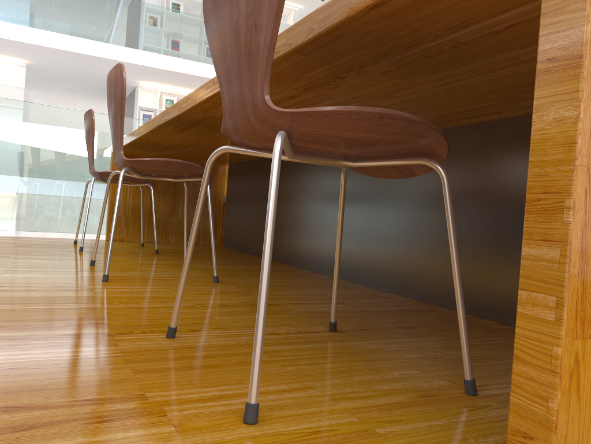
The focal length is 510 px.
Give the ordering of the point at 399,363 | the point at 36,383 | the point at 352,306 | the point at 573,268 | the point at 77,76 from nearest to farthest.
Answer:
the point at 573,268
the point at 36,383
the point at 399,363
the point at 352,306
the point at 77,76

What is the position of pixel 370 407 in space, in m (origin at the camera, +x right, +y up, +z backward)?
(0.10, -0.25, -0.69)

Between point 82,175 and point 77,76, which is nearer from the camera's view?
point 82,175

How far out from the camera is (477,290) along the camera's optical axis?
1458 mm

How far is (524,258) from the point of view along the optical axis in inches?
18.7

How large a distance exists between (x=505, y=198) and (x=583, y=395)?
39.8 inches

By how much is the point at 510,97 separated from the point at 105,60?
299 inches

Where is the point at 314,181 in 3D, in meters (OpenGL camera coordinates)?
(0.09, 0.19, -2.35)

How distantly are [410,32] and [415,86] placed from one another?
33 cm

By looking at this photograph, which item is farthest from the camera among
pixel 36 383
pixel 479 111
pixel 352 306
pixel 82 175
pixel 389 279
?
pixel 82 175

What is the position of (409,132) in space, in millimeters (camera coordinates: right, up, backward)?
(165, 130, -743)

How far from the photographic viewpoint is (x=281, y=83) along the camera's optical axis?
1207mm

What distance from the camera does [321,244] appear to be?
2265 millimetres

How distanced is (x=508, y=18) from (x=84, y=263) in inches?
69.6

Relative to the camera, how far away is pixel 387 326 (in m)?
1.23

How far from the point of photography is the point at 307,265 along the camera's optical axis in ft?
7.75

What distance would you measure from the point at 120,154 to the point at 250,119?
42.0 inches

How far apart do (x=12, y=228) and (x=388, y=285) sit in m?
2.33

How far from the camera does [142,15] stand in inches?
308

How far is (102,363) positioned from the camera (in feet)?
2.59

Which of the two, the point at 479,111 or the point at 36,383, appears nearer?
the point at 36,383

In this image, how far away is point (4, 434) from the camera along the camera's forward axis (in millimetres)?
536

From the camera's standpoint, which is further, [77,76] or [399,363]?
[77,76]
